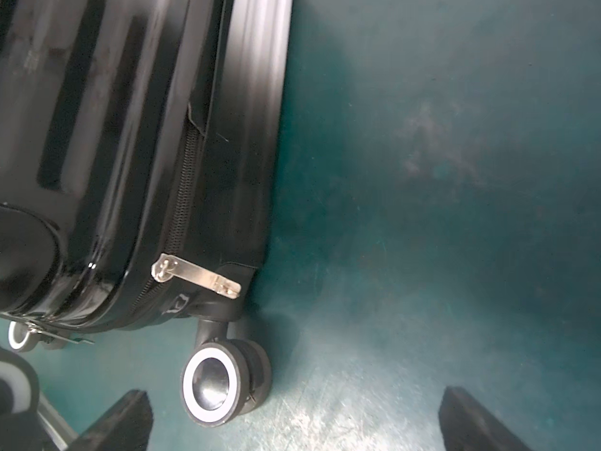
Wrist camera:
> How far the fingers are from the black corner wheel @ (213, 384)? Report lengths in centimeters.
15.4
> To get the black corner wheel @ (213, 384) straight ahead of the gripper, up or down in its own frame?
down
